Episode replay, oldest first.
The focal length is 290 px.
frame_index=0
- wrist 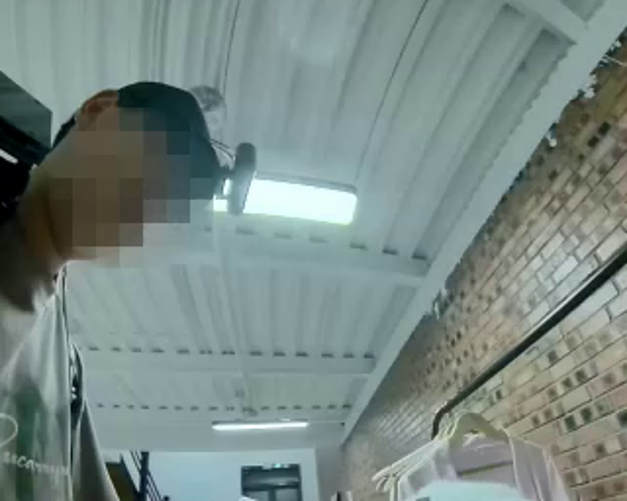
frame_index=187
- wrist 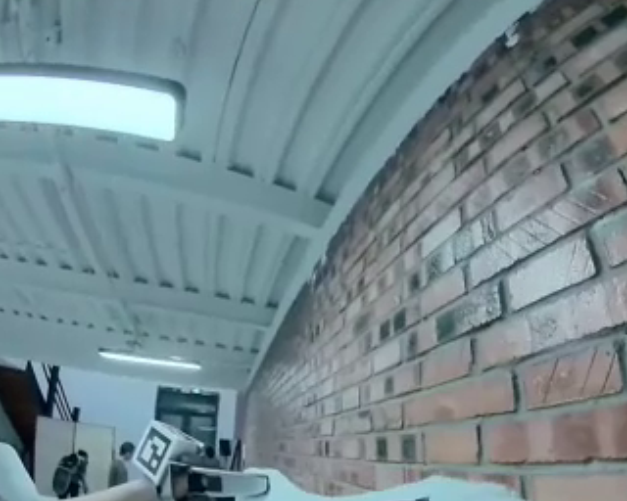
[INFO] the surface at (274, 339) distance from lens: 2.22 m
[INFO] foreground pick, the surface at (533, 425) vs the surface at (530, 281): The surface at (533, 425)
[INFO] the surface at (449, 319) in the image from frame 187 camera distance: 0.40 m
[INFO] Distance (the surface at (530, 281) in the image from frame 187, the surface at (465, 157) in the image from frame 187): 0.32 m
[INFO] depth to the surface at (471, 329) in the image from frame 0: 1.28 m
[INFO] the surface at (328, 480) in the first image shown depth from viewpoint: 4.03 m
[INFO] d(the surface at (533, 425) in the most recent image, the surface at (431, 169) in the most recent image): 0.56 m
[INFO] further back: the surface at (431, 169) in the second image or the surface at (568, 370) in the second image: The surface at (431, 169) in the second image
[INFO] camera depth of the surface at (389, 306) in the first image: 2.56 m
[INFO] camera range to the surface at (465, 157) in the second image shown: 0.52 m
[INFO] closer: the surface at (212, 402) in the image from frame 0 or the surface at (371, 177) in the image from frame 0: The surface at (371, 177) in the image from frame 0
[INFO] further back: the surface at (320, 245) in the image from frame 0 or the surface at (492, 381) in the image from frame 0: The surface at (320, 245) in the image from frame 0
